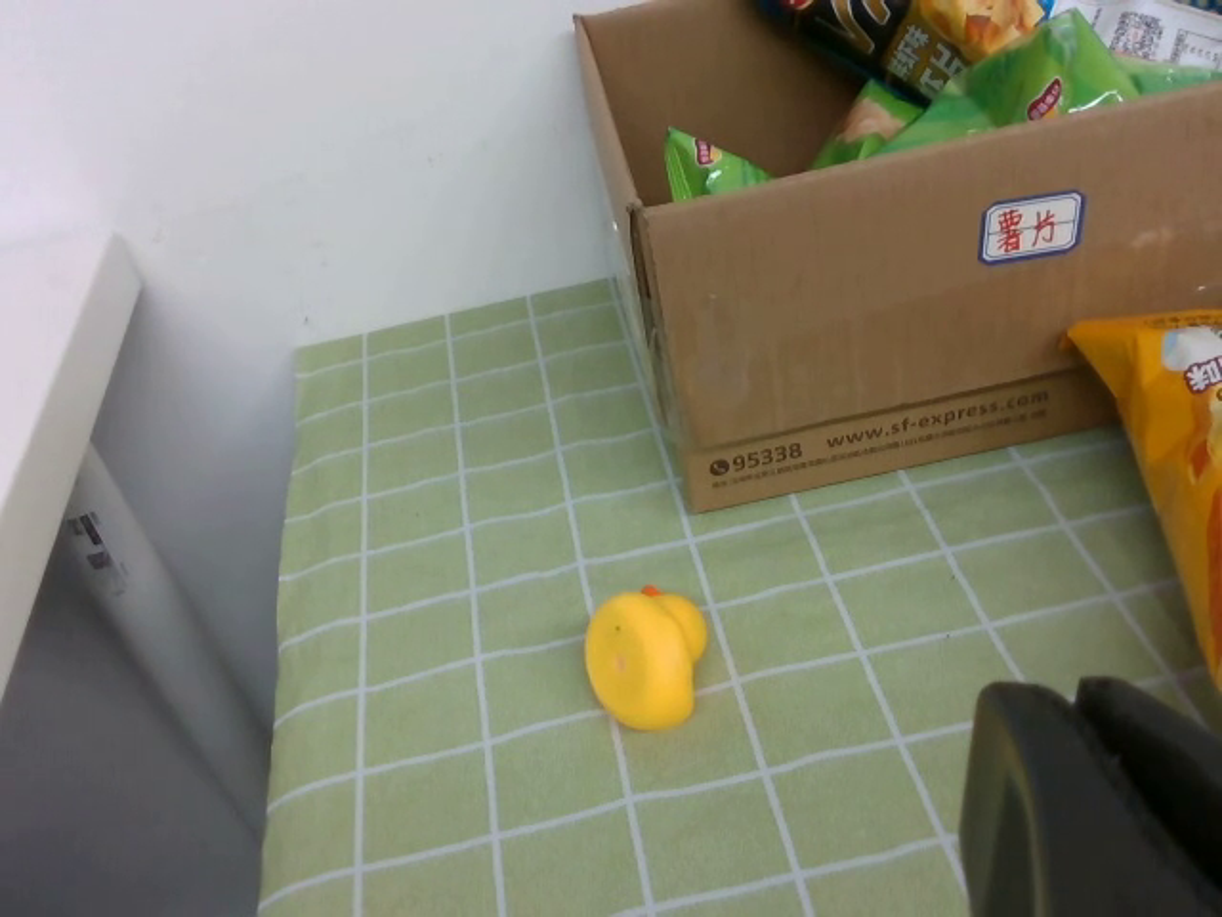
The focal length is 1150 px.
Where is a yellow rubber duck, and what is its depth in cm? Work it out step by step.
Pixel: (648, 656)
Edge pixels: (639, 593), (639, 728)
Size in pixels = 728 - 593 = 135 px
Actual size ≈ 4.9 cm
Distance = focal length * actual size / size in pixels = 1150 * 4.9 / 135 = 41.7 cm
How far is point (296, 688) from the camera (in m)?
0.46
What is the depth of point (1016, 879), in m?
0.09
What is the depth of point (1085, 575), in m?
0.44
